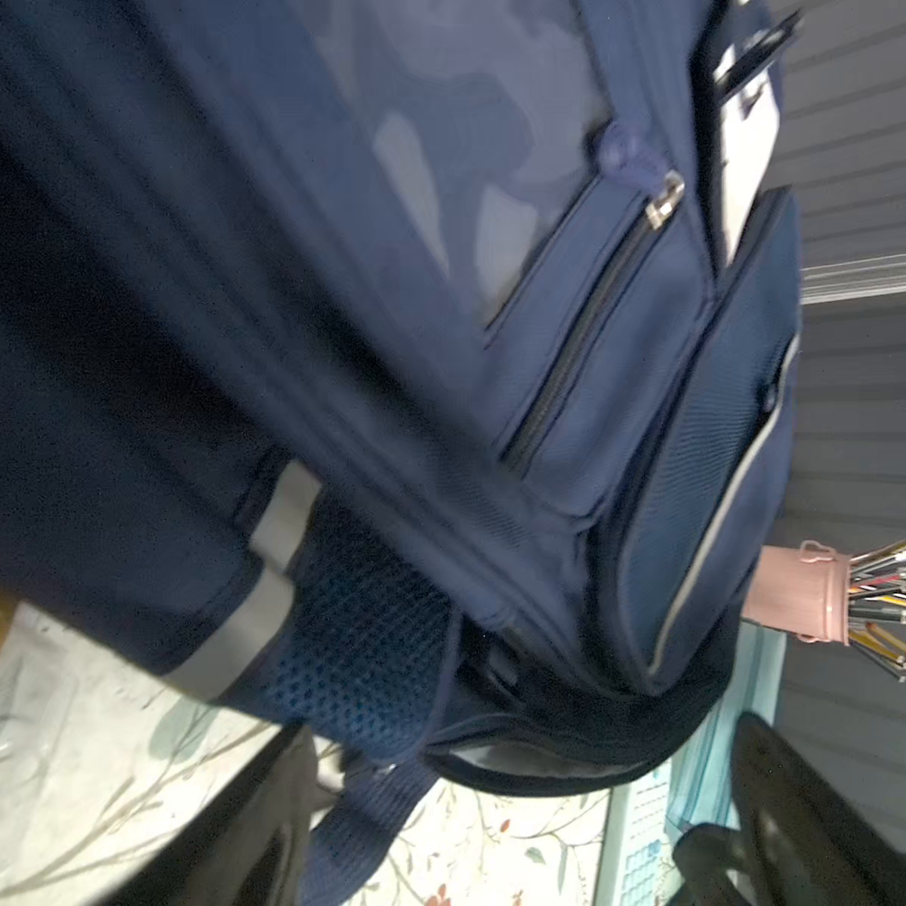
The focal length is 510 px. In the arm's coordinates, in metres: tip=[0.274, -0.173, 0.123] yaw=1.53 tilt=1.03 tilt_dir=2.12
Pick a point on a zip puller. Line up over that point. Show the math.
Zip puller: pixel (665, 205)
Where the gripper would land: (346, 683)
Offset right in the picture ≈ 0.078 m
Offset up in the picture ≈ 0.125 m
Picture right, in the arm's axes = (cos(yaw), sin(yaw)) = (cos(1.53), sin(1.53)) = (0.041, 0.999)
Picture up, in the arm's axes = (-sin(yaw), cos(yaw)) = (-0.999, 0.041)
Move = offset right × picture right + offset up × picture up = 0.078 × (0.041, 0.999) + 0.125 × (-0.999, 0.041) = (-0.122, 0.083) m
New position = tip + move = (0.274, -0.173) + (-0.122, 0.083) = (0.152, -0.090) m
Length of the move = √((-0.122)² + 0.083²) = 0.148 m
Lined up already (within 0.02 m)? 0.148 ≥ 0.02, so no
